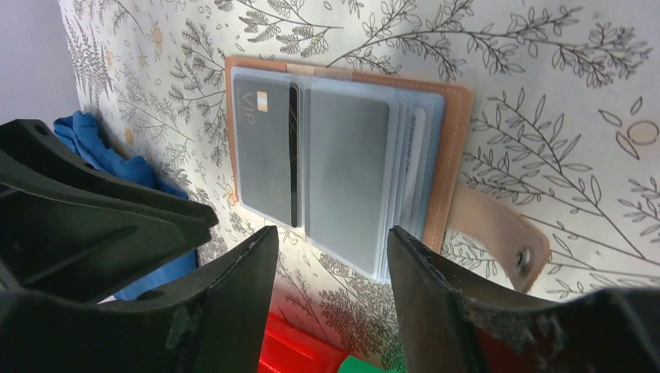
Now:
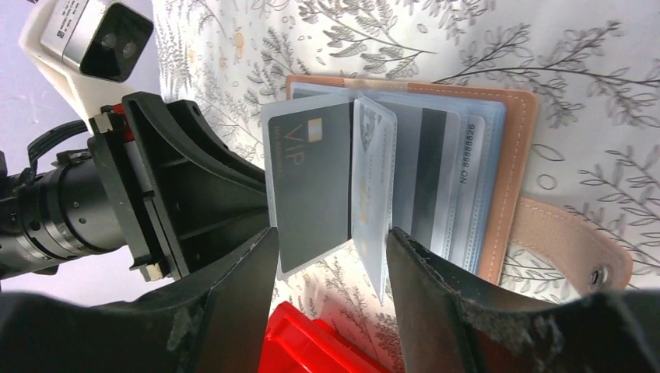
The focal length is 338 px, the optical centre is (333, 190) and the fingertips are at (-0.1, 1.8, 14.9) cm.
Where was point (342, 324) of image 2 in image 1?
[289, 311]
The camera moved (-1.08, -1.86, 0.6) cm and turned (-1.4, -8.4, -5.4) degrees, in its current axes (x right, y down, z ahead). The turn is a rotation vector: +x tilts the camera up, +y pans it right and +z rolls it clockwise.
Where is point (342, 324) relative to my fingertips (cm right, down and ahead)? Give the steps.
In image 1: (289, 311)
Lens distortion: small
Corrected for the turn = (289, 311) rotated by (1.4, 8.4, 5.4) degrees = (328, 298)
Parallax in y = 298 − 324 = -26 px
Pixels from centre = 298 − 190 = 108 px
Depth = (focal length × move down − pixels from centre × move ahead) / parallax = (338 × (-1.86) − 108 × 0.6) / (-26) = (-628.68 − 64.8) / (-26) = -693.48 / (-26) = 26.7 cm
Right of the camera = (x − centre x) × depth / focal length = (342 − 333) × 26.7 / 338 = 0.7 cm
Down from the camera = (y − centre y) × depth / focal length = (324 − 190) × 26.7 / 338 = 10.6 cm
From the fingertips = (right, down, depth) − fingertips = (0.7, 10.6, 26.7) − (-0.1, 1.8, 14.9) = (0.8, 8.8, 11.8) cm
Between the fingers? no
